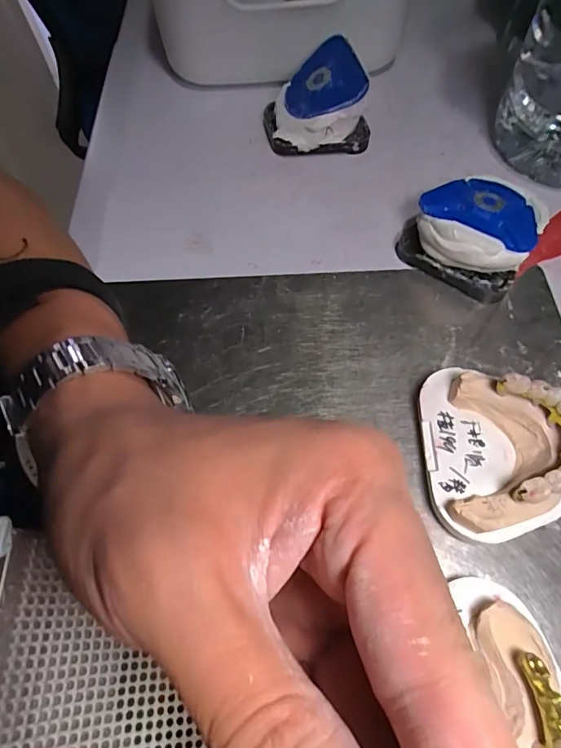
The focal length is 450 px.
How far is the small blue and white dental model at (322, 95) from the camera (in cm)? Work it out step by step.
Endpoints: (334, 35), (334, 153)
Actual size ~ 8.2 cm
Size in pixels = 153 - 35 = 118 px
Distance = focal length * actual size / size in pixels = 450 * 8.2 / 118 = 31.3 cm
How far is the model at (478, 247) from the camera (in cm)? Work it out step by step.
Endpoints: (425, 191), (555, 258)
Actual size ~ 8.4 cm
Size in pixels = sqrt((555 - 425)**2 + (258 - 191)**2) = 146 px
Distance = focal length * actual size / size in pixels = 450 * 8.4 / 146 = 25.9 cm
